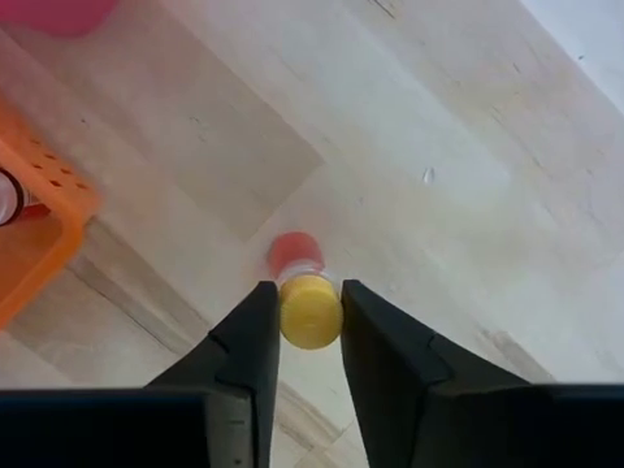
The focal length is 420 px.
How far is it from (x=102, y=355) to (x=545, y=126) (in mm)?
190

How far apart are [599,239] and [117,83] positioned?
190 millimetres

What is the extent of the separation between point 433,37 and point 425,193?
55mm

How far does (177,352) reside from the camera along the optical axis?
0.163 meters

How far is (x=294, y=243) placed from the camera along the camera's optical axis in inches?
6.26

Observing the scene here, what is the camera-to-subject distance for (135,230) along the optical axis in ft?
0.505

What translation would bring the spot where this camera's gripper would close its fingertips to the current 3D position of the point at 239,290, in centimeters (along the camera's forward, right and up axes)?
(5.2, -3.0, -0.3)

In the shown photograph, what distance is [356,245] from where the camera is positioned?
16.3 cm

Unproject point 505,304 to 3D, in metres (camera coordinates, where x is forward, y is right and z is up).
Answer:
(0.173, 0.076, -0.028)

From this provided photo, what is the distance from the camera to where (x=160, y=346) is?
0.162m

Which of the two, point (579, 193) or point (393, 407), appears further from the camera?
point (579, 193)

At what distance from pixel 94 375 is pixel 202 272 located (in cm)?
6.1

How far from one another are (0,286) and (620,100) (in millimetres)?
241

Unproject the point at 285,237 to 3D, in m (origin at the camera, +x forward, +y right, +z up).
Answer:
(0.160, -0.010, -0.001)

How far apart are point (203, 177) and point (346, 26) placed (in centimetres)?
7.4

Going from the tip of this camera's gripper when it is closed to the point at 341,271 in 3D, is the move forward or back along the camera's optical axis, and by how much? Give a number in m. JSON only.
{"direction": "forward", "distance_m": 0.054}

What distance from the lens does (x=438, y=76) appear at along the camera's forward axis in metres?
0.155

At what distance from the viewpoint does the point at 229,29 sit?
5.73 inches

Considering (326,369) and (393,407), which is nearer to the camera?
(393,407)

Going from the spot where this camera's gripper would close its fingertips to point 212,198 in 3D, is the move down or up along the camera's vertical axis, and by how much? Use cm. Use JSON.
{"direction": "up", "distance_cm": 3.2}

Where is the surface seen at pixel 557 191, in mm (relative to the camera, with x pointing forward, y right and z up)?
(167, 92, 16)

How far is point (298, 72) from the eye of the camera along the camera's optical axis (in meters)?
0.150

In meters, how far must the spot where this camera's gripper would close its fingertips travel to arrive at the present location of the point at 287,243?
0.053

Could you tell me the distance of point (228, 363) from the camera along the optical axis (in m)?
0.064

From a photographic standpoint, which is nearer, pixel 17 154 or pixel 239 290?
pixel 17 154
